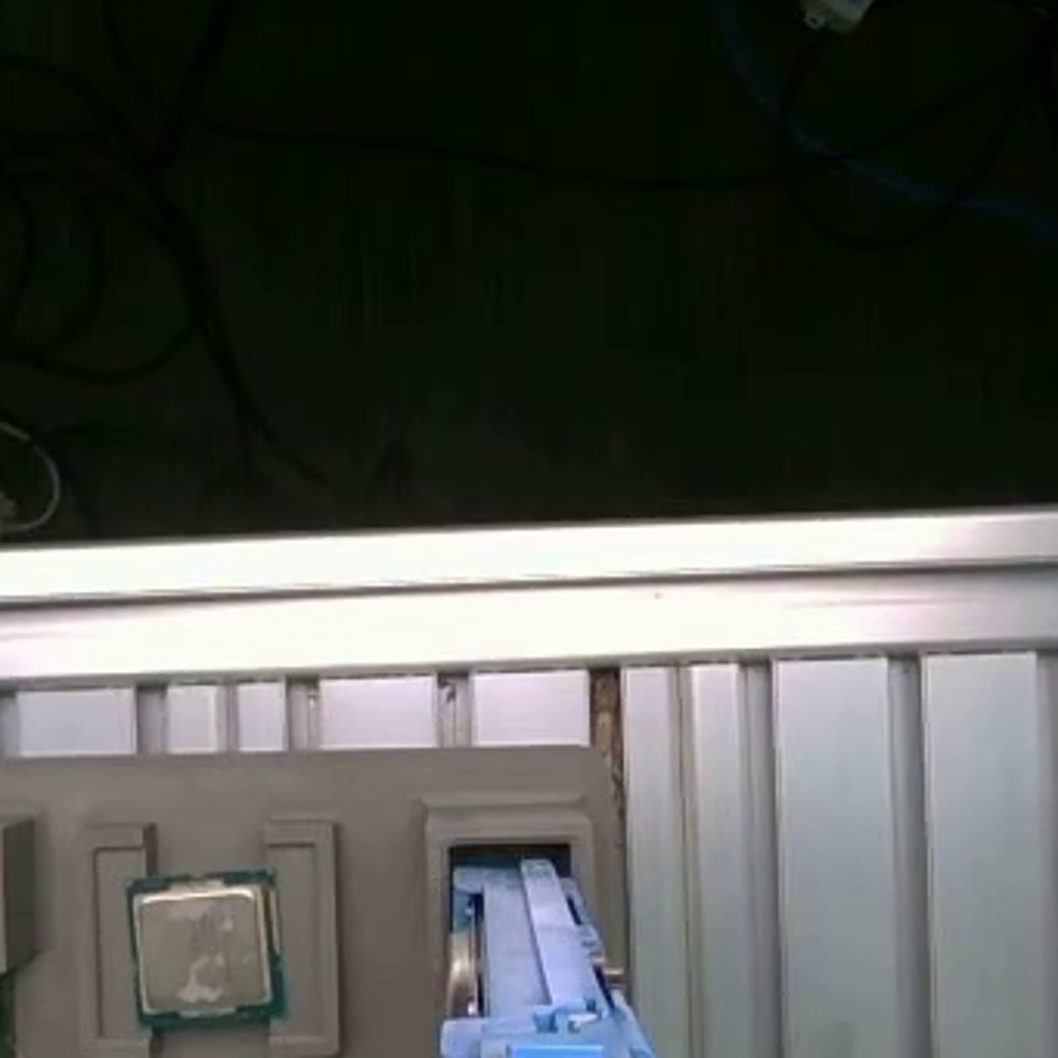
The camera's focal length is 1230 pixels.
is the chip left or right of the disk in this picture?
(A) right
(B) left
B
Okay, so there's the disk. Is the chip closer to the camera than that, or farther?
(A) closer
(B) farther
B
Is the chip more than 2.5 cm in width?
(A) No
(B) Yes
B
